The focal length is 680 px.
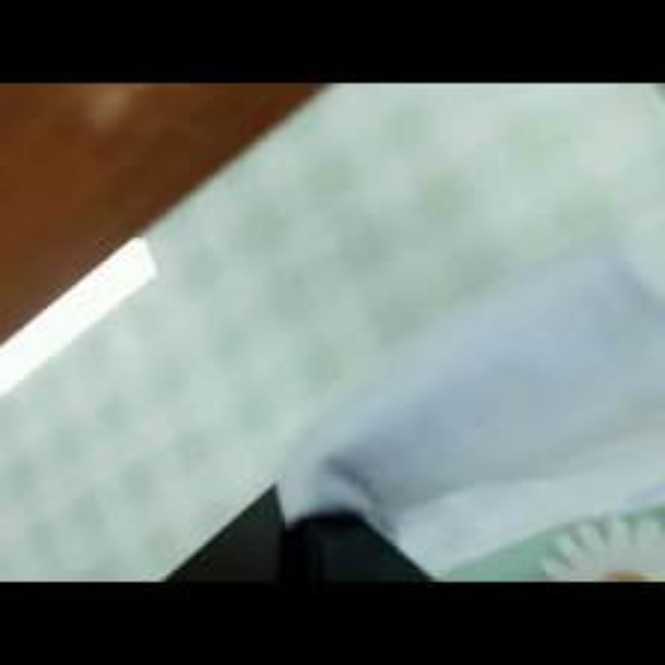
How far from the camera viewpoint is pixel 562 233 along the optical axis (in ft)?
1.699

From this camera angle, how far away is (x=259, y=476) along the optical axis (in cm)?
63.8

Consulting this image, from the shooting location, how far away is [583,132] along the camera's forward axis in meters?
0.514

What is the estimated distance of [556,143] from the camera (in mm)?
523

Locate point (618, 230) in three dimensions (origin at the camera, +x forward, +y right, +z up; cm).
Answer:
(49.9, 24.2, 10.2)

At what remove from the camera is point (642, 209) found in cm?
49.3

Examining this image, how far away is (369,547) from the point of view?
0.485ft

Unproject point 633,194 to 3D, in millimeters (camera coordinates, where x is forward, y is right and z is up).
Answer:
(496, 251, 127)

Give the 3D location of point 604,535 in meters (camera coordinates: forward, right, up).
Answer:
(0.493, 0.228, -0.120)

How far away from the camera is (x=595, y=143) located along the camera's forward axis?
0.510 meters

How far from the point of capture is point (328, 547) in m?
0.150

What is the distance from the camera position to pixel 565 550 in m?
0.505
